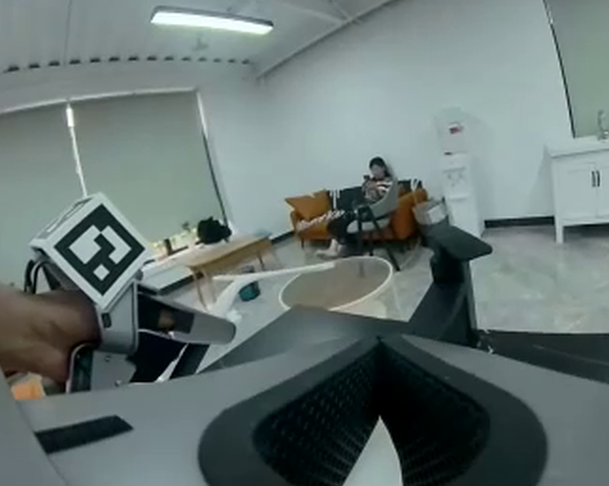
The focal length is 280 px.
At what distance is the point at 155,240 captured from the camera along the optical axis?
12.024ft

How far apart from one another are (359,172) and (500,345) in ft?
10.95

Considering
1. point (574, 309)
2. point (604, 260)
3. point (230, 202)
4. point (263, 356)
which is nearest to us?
point (263, 356)

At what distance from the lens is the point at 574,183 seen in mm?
1486

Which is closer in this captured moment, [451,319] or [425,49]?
[451,319]

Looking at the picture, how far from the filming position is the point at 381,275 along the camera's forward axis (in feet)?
5.20

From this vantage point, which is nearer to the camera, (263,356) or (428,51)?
(263,356)

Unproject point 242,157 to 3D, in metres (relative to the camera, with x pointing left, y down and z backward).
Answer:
(0.940, -1.223, -4.137)

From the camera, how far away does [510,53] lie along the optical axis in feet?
5.73

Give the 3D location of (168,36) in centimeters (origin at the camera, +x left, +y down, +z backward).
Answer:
(163.4, -216.3, -266.6)

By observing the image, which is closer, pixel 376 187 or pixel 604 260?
pixel 604 260

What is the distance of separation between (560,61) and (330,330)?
9.421 ft

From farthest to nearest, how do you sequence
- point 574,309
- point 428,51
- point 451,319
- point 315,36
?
point 315,36, point 428,51, point 574,309, point 451,319

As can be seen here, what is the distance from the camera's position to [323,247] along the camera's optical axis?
3.66 metres

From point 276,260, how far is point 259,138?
2003 mm

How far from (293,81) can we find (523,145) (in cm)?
312.7

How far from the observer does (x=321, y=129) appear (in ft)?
11.94

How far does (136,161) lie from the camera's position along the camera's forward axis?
11.121ft

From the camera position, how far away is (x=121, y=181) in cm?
333.0

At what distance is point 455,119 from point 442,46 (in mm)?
814

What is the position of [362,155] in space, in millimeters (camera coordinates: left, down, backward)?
(-691, -1074, -3338)

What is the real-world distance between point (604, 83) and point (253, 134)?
437.0cm

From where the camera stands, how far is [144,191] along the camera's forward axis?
11.505ft
